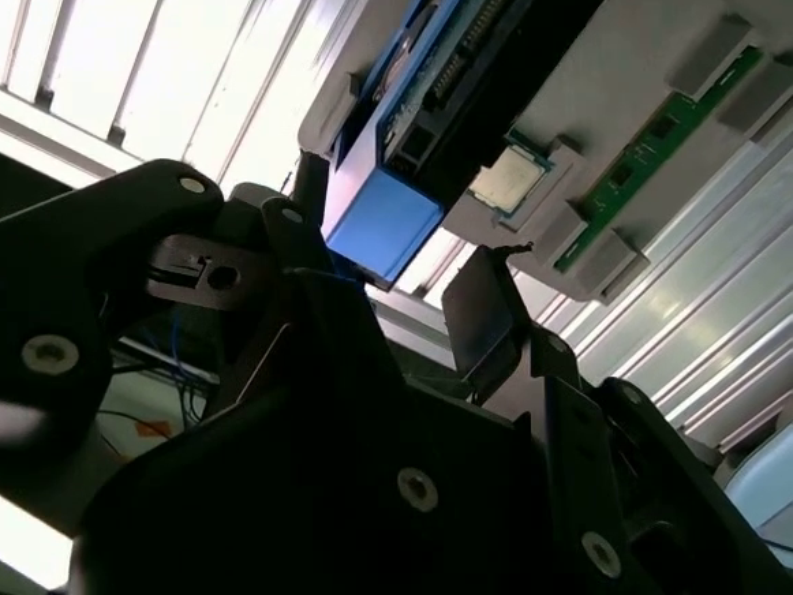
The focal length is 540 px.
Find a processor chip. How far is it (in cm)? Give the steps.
Location: (502, 184)
Endpoints: (486, 204), (527, 154)
Apparent size = √((527 − 486)² + (204 − 154)²) = 65 px
True size ≈ 3.2 cm
Depth = focal length × true size / apparent size = 540 × 3.2 / 65 = 26.6 cm
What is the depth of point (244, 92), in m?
0.28
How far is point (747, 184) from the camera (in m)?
0.30
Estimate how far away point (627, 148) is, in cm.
28.3
